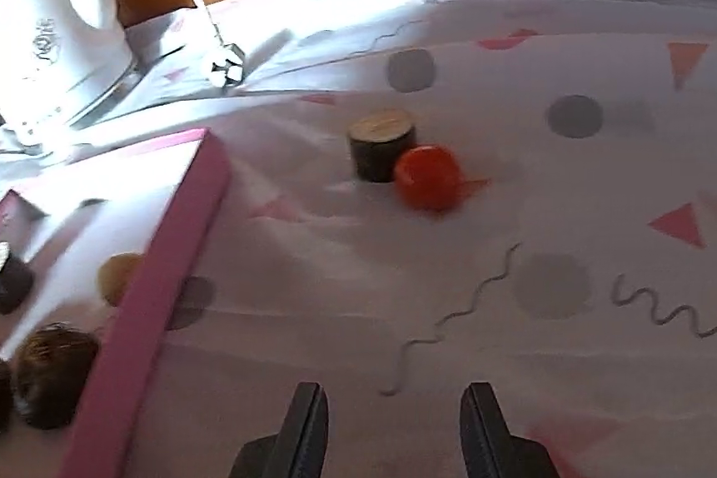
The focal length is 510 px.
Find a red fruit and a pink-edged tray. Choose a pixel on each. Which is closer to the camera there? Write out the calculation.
Red fruit: pixel (429, 180), depth ~ 21.8 cm
Pink-edged tray: pixel (146, 199), depth ~ 27.5 cm
Depths: 21.8 < 27.5
Answer: red fruit
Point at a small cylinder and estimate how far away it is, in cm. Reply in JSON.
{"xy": [3, 277], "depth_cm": 22.9}
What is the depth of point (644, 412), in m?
0.145
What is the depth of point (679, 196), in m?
0.202
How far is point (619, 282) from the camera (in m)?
0.182
